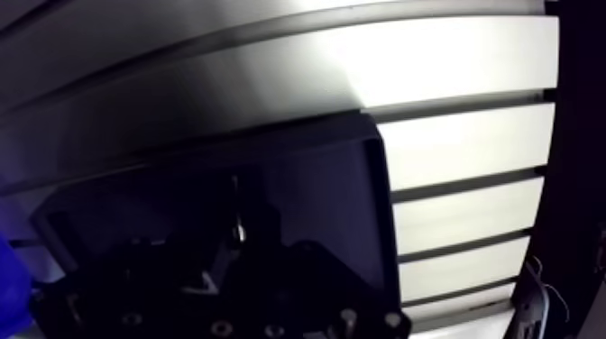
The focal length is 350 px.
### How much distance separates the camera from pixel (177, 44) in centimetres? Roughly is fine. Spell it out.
Fifteen centimetres.

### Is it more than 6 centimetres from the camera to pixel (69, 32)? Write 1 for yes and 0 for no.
1

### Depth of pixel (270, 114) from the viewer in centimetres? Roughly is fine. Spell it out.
Seventeen centimetres.

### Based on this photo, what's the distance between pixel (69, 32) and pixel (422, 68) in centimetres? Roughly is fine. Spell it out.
Eighteen centimetres.

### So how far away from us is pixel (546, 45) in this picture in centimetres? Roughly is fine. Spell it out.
Fourteen centimetres.

